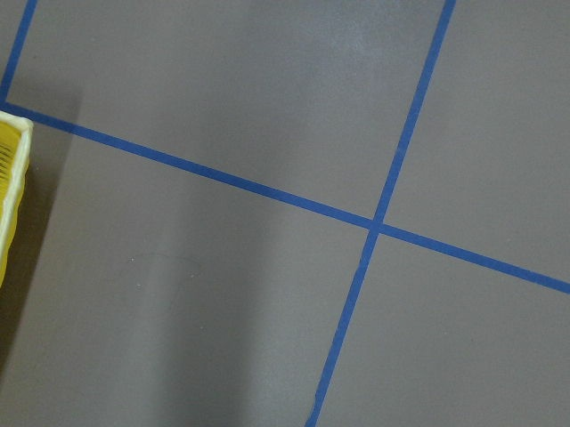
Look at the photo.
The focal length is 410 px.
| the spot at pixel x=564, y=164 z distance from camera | 15.9 in |
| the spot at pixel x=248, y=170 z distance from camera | 16.1 in |
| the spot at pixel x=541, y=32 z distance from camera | 15.8 in |
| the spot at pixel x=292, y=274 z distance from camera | 16.2 in |
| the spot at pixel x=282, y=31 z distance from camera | 16.0 in |
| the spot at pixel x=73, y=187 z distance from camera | 16.3 in |
